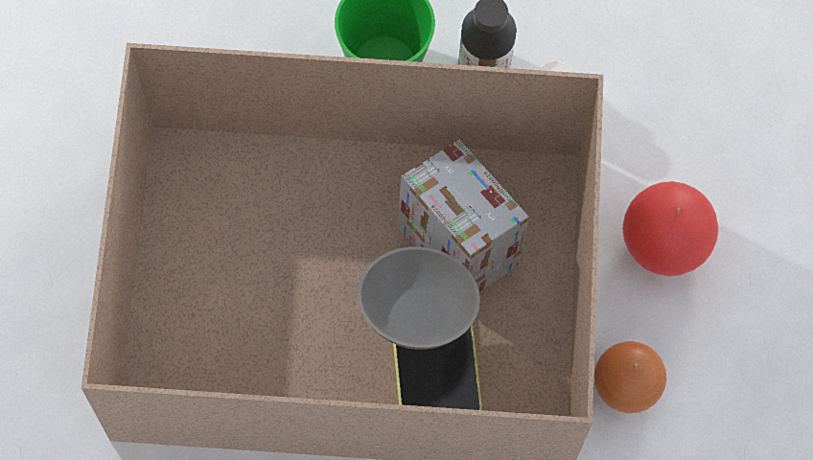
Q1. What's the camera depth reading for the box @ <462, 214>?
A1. 1.59 metres

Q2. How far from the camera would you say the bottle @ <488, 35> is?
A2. 1.66 metres

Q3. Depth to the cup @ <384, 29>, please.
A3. 1.75 metres

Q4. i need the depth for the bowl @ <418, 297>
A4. 1.61 metres

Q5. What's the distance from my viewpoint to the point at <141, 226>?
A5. 1.69 metres

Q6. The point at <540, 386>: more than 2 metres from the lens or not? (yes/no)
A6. no

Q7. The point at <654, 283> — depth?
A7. 1.68 metres

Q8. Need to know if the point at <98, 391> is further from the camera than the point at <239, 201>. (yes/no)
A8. no

